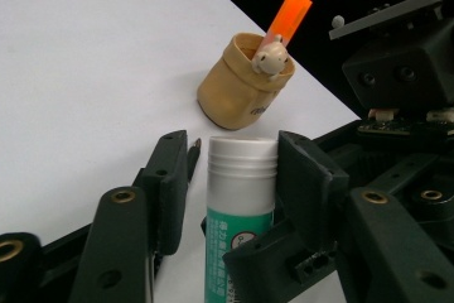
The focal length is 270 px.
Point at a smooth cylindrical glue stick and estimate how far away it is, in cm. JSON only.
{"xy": [241, 163], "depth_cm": 8.4}
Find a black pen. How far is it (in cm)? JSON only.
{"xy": [193, 154], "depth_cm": 24.2}
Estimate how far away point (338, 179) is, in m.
0.068
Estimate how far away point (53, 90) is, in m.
0.230
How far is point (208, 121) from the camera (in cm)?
29.2
